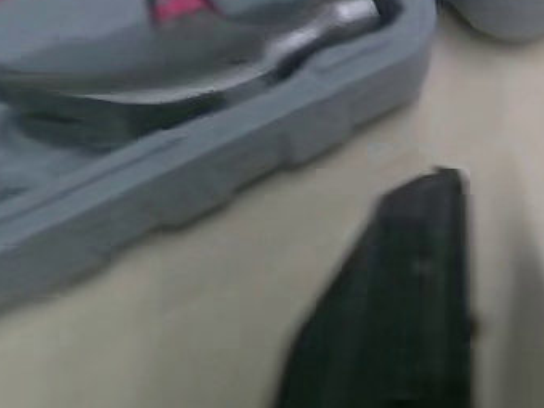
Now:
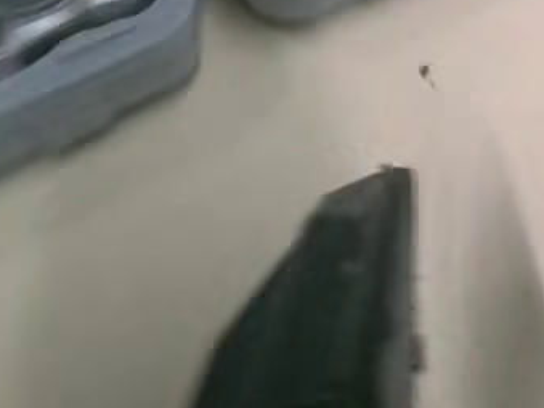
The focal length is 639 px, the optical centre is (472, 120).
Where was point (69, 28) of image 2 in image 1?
[320, 43]
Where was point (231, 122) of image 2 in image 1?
[460, 140]
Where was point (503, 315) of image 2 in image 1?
out of view
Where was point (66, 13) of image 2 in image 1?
[317, 30]
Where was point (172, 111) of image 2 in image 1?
[404, 127]
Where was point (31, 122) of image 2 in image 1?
[288, 133]
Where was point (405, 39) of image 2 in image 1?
out of view
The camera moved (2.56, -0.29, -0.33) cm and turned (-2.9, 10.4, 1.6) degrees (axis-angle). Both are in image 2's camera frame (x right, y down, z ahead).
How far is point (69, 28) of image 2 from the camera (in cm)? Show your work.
Match in image 1: (320, 43)
Lens distortion: small
Corrected for the turn = (320, 43) rotated by (2.9, -10.4, -1.6) degrees = (186, 10)
Disparity in x = 186 - 69 = 117 px
Pixels from centre = 186 - 472 = -286 px
Depth = (focal length × move right - pixels from centre × move ahead) / disparity = (639 × 2.56 - (-286) × (-0.33)) / 117 = (1635.84 - 94.38) / 117 = 1541.46 / 117 = 13.2 cm
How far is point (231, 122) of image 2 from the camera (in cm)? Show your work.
Match in image 1: (460, 140)
Lens distortion: small
Corrected for the turn = (460, 140) rotated by (2.9, -10.4, -1.6) degrees = (342, 110)
Disparity in x = 342 - 231 = 111 px
Pixels from centre = 342 - 472 = -130 px
Depth = (focal length × move right - pixels from centre × move ahead) / disparity = (639 × 2.56 - (-130) × (-0.33)) / 111 = (1635.84 - 42.9) / 111 = 1592.94 / 111 = 14.4 cm
